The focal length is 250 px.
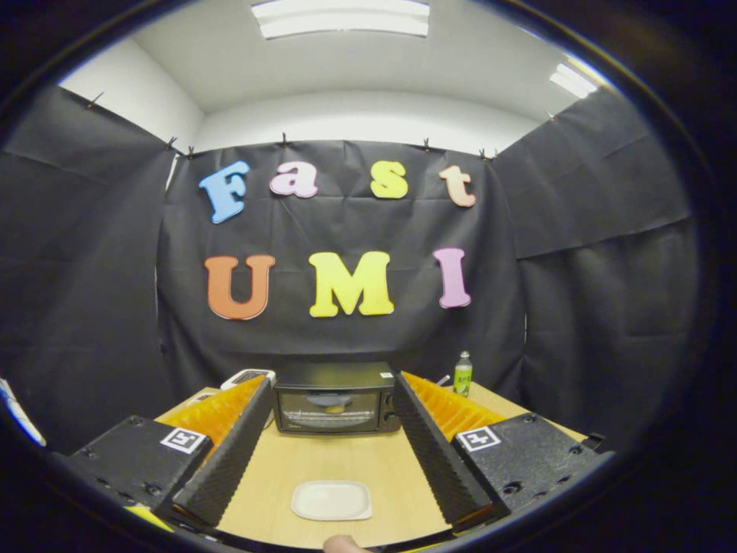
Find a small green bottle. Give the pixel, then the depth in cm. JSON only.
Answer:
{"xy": [463, 374], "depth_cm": 76.1}

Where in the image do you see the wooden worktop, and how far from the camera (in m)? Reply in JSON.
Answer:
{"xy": [336, 461], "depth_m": 0.431}

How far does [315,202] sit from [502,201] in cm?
110.4

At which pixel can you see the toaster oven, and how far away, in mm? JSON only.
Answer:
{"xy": [334, 398], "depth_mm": 556}

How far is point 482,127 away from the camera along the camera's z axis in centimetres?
160.0

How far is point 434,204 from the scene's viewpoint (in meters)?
1.27

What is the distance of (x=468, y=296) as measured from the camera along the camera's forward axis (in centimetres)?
113.4

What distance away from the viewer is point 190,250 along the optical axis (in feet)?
3.19

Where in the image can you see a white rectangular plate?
(332, 501)

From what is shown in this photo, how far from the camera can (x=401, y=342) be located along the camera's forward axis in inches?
40.56

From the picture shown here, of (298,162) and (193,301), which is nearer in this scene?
(193,301)

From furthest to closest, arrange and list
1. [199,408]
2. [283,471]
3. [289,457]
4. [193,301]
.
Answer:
[193,301] → [289,457] → [283,471] → [199,408]

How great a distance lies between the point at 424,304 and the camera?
1.09m

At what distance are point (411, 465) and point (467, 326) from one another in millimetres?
832

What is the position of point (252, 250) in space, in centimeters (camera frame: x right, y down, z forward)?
(-52.3, -14.3, 105.1)

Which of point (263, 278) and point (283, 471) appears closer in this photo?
point (283, 471)

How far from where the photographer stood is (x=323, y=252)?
3.674 ft

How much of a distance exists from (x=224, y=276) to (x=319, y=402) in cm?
77.0

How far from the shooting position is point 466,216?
4.196ft

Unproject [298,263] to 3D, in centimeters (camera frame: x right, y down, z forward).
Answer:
(-30.7, -7.0, 107.4)

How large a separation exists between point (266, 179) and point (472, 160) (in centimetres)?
130.3
